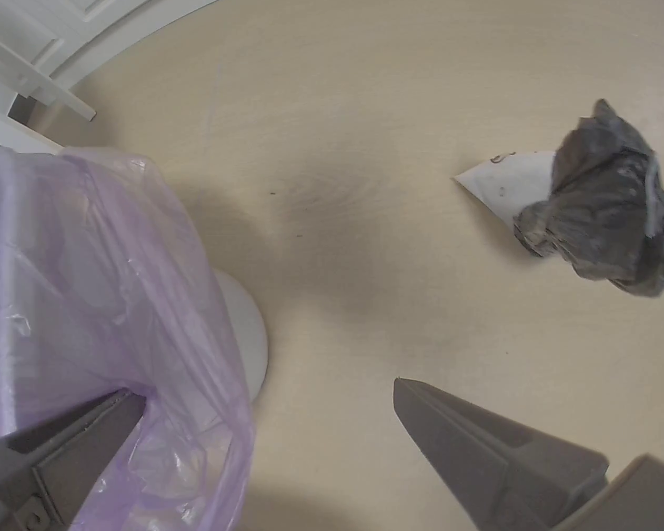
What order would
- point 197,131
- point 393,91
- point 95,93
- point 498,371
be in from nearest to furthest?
point 498,371 → point 393,91 → point 197,131 → point 95,93

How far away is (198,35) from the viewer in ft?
1.31

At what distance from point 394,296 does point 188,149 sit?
1.118 ft

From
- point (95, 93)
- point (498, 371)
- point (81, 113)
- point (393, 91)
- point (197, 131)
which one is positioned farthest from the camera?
point (95, 93)

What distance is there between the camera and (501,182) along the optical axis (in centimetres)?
22.3

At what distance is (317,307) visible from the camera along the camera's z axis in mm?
272

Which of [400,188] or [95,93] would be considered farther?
[95,93]

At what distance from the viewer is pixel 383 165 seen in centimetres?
28.5

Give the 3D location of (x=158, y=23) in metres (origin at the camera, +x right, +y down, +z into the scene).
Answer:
(-0.386, -0.596, 0.426)

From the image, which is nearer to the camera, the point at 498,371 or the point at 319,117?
the point at 498,371

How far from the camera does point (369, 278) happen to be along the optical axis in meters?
0.27

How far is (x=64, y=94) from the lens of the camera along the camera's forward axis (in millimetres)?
331

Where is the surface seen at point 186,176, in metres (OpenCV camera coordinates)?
(-0.198, -0.125, 0.331)

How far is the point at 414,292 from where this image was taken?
0.851ft

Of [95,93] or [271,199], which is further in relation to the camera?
[95,93]

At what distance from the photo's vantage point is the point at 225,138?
13.00 inches

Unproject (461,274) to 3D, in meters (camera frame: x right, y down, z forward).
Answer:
(0.122, 0.010, 0.255)

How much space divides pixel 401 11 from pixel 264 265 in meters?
0.42

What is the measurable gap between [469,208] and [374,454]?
0.822ft

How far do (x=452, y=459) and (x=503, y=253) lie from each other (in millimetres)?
232

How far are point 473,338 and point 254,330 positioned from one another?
0.679 feet

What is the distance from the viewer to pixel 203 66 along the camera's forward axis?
0.37 meters

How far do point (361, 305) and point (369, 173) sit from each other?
5.38 inches
